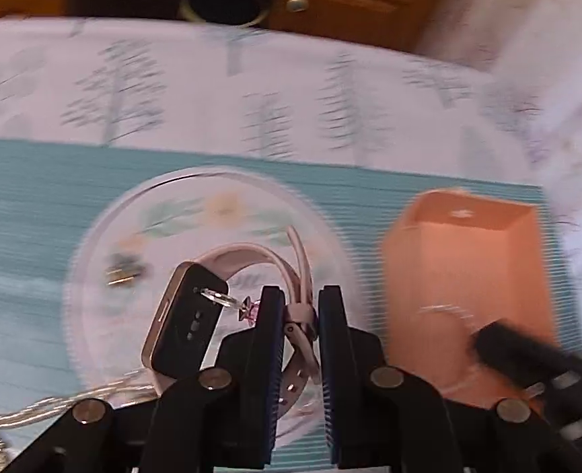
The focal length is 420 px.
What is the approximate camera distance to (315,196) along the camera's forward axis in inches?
12.70

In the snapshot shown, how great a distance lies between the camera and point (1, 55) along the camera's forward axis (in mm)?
307

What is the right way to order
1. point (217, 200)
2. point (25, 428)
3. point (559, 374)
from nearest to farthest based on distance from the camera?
point (559, 374) → point (25, 428) → point (217, 200)

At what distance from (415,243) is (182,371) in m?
0.236

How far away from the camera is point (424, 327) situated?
295mm

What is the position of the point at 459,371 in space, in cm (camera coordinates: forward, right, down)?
(28.5, 12.6, 10.6)

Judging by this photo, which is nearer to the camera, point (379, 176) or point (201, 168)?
point (201, 168)

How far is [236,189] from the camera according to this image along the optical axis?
0.310 meters

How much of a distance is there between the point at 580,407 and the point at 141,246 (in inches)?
10.54

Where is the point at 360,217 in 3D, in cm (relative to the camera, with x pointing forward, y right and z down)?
(32.4, 5.5, -1.5)

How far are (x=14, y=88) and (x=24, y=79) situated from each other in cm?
1.4

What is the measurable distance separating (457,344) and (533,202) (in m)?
0.190

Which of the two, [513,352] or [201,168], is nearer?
[513,352]

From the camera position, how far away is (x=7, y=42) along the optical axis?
31.4 cm

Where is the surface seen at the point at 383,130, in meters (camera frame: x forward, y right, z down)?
(0.367, 0.085, -0.097)

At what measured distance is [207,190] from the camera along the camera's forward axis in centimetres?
30.5

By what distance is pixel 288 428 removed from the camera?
249 mm

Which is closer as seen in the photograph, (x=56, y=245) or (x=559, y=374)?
(x=559, y=374)

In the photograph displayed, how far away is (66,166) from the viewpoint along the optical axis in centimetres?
28.5

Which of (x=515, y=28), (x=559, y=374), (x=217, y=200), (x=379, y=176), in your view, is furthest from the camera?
(x=515, y=28)

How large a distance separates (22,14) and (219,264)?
1.038 meters

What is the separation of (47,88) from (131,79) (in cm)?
8.1

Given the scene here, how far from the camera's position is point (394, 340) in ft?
0.918
